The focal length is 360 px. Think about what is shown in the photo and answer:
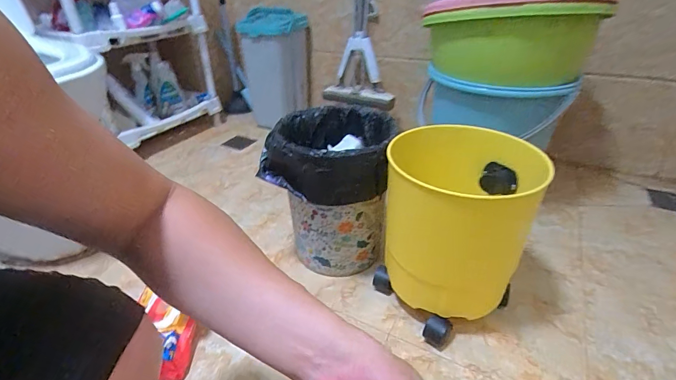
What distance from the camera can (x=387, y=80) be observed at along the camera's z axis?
4.242 feet

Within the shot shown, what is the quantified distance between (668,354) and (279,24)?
1.272 metres

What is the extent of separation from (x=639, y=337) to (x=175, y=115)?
1360 mm

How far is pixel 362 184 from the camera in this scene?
2.042ft

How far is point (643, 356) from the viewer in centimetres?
59.3

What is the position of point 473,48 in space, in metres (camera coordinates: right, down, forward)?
(0.317, -0.331, 0.845)

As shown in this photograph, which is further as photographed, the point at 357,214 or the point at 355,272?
the point at 355,272

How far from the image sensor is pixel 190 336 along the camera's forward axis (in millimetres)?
600

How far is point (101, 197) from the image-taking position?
28.5 cm

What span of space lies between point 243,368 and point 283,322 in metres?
0.356

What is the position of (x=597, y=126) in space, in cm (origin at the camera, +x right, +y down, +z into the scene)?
(77.6, -19.1, 109.1)

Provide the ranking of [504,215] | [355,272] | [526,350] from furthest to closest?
[355,272] → [526,350] → [504,215]

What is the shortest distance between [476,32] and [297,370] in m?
0.749

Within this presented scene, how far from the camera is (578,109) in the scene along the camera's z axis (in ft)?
3.578

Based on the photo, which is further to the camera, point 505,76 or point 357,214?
point 505,76

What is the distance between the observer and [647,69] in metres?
0.962

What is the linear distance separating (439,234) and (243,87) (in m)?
1.194

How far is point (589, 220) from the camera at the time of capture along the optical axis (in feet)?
2.949

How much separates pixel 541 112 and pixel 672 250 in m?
0.426

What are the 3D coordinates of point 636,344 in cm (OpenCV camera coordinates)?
(49.2, 25.5, 60.9)

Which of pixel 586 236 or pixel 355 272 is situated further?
pixel 586 236

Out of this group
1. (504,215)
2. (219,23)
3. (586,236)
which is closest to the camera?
(504,215)

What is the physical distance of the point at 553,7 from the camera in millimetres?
633
